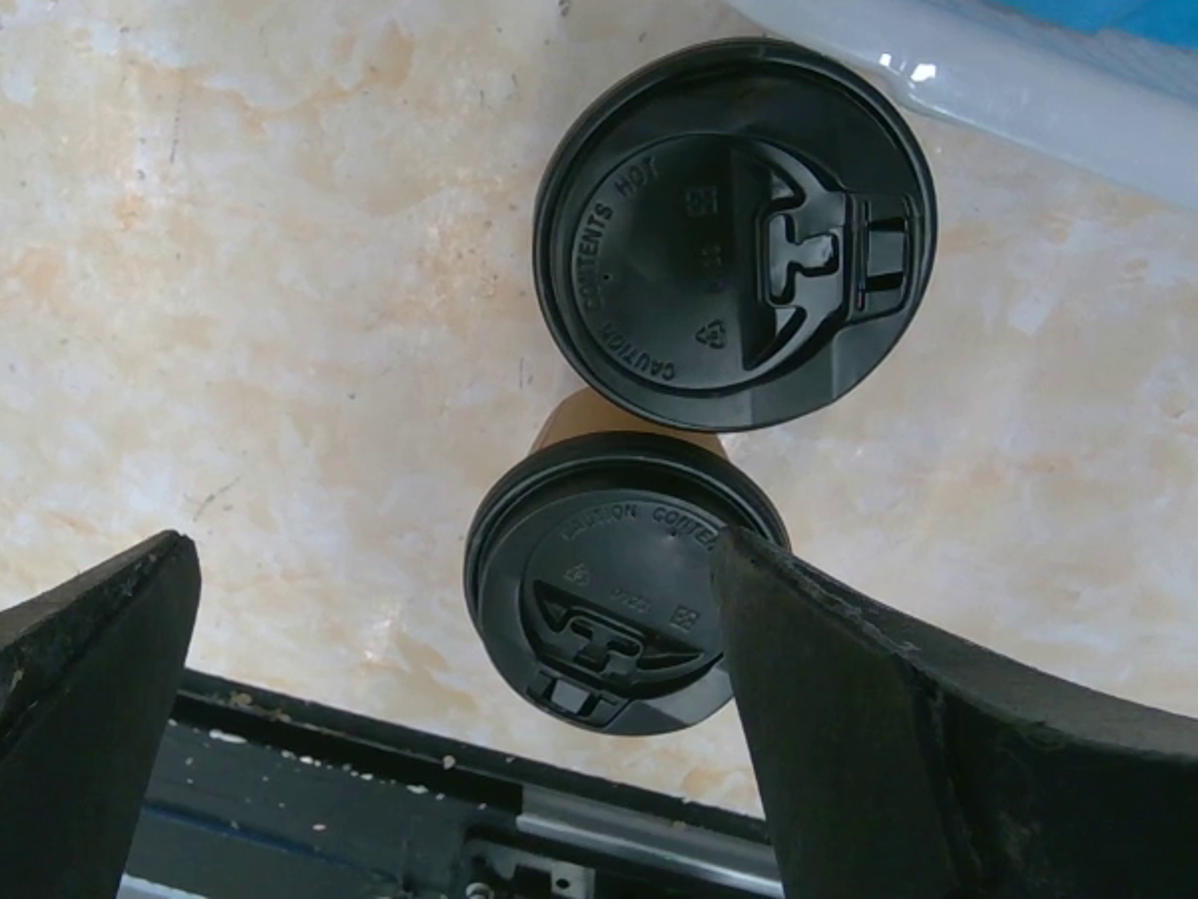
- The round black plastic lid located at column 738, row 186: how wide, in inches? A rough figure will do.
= 3
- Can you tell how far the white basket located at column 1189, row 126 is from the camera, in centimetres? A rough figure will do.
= 16
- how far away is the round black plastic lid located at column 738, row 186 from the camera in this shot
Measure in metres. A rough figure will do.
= 0.18
